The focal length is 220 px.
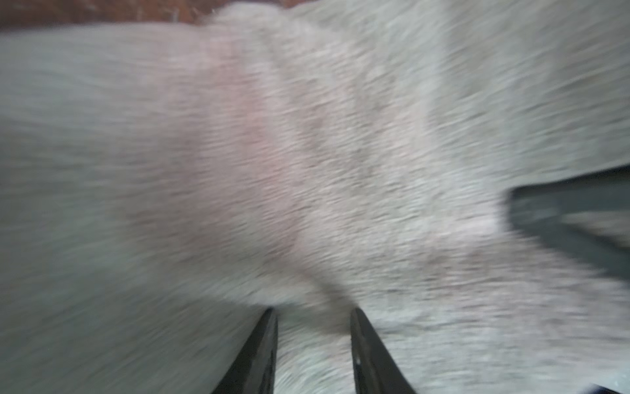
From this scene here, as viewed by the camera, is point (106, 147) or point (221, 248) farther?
point (221, 248)

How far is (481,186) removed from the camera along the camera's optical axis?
89mm

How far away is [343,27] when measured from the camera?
0.091m

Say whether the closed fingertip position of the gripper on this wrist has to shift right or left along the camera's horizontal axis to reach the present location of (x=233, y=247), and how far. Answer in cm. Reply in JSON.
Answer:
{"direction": "left", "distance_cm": 3.3}

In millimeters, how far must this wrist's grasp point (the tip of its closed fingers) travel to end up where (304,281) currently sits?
16

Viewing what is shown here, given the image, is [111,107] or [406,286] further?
[406,286]

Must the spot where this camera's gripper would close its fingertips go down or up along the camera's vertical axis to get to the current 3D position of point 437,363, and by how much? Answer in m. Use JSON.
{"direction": "down", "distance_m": 0.017}

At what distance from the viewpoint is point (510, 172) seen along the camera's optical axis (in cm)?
8.9

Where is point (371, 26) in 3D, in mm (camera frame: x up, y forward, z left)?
(65, 91, -24)

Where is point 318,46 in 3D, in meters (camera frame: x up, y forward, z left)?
(0.057, 0.091, -0.002)

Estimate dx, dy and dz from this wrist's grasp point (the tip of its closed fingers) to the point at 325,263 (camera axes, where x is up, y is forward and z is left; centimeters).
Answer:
(2.3, 0.3, -0.6)

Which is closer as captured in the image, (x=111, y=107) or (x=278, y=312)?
(x=111, y=107)

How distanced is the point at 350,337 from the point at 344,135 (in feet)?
0.266

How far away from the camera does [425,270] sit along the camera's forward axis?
0.311 feet

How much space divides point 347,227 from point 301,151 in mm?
36

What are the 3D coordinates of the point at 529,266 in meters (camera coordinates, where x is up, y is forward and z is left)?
(-0.027, 0.091, -0.089)

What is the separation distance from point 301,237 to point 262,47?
2.95 inches

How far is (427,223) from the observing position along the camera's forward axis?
0.092 meters

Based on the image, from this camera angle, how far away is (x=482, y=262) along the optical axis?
0.301 ft

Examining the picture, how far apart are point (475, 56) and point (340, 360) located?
0.433 feet

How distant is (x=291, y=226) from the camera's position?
0.098 meters

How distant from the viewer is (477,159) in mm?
89

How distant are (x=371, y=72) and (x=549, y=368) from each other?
13.4 centimetres

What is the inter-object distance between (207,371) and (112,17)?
0.128m

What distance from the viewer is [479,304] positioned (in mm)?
93
